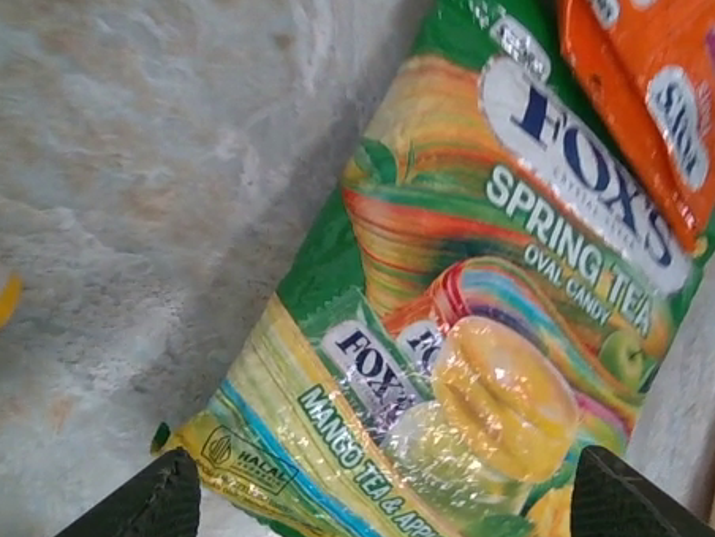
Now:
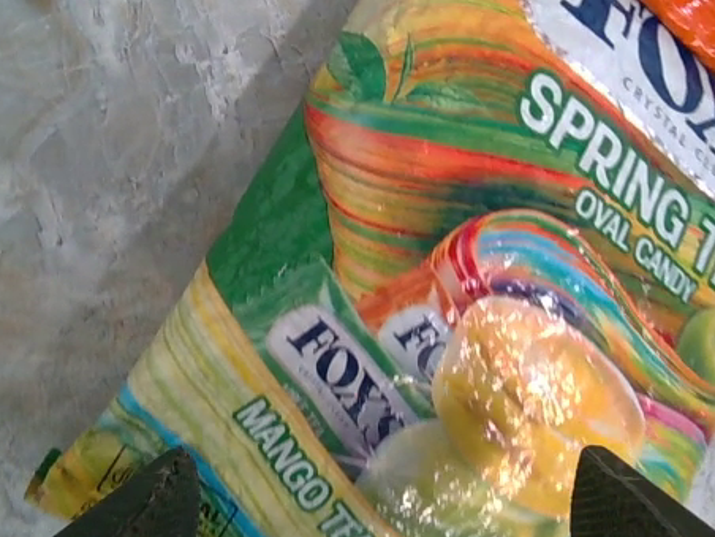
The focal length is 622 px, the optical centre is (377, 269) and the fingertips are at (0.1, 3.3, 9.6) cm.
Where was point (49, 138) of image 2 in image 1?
[263, 119]
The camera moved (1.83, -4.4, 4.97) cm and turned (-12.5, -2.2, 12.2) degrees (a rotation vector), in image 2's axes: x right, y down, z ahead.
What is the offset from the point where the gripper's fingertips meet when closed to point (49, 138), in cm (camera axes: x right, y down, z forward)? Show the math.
In image 1: (263, 119)
Lens distortion: small
With the camera's turn undone = (263, 119) rotated by (12.5, 2.2, -12.2) degrees = (234, -4)
Shift in x = 234 - 49 = 185 px
Pixels from centre = 234 - 377 = -143 px
Depth = (focal length · move right - pixels from centre · move ahead) / shift = (622 · 1.83 - (-143) · 4.97) / 185 = (1138.26 - (-710.71)) / 185 = 1848.97 / 185 = 10.0 cm
Right of the camera = (x - centre x) · depth / focal length = (49 - 377) · 10.0 / 622 = -5.3 cm
Down from the camera = (y - centre y) · depth / focal length = (138 - 269) · 10.0 / 622 = -2.1 cm
From the fingertips = (right, down, depth) - fingertips = (-5.3, -2.1, 10.0) - (0.1, 3.3, 9.6) = (-5.4, -5.4, 0.4) cm
Would closing now pinch that exact spot? no
